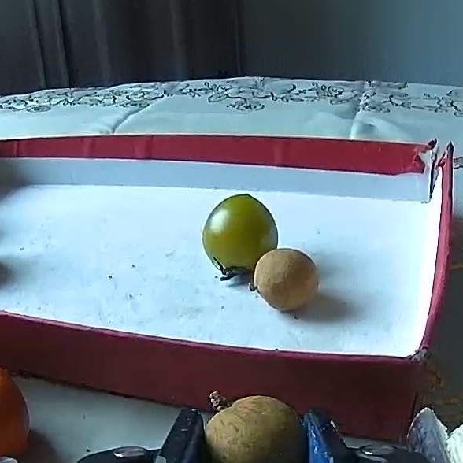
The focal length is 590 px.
The physical width of the small brown fruit near 286,275 comes out to 26 mm.
